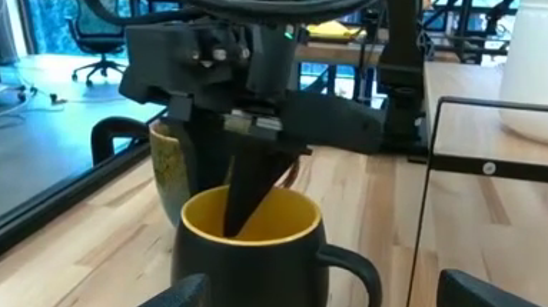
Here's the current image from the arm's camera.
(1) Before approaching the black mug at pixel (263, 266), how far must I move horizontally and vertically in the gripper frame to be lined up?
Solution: 19 mm to the left / 64 mm down
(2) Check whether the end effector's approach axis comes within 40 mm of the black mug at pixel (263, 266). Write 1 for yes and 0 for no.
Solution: 0
